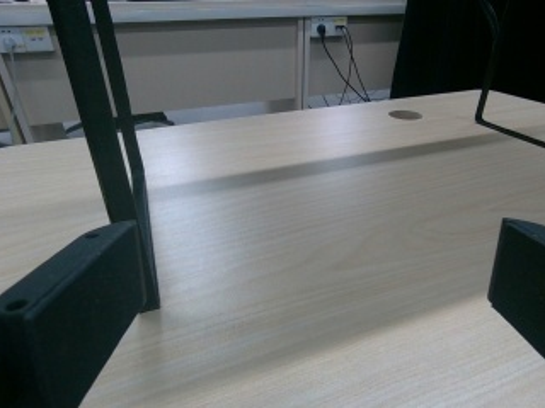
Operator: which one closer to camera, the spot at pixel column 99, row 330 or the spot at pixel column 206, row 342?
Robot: The spot at pixel column 99, row 330.
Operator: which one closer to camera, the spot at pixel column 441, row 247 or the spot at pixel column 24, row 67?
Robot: The spot at pixel column 441, row 247.
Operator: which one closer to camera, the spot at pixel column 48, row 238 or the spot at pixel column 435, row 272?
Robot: The spot at pixel column 435, row 272.
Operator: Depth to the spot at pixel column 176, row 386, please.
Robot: 8.2 inches.
